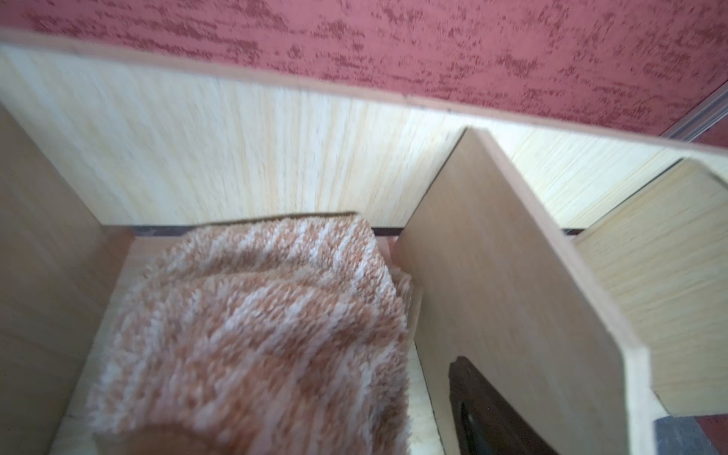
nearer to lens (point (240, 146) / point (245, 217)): Point (240, 146).
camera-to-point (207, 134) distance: 4.3 in.
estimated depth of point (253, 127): 4.4 in.
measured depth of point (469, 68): 14.3 in.
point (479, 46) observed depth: 13.4 in.
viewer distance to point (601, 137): 6.0 in.
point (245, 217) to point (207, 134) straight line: 2.1 in.
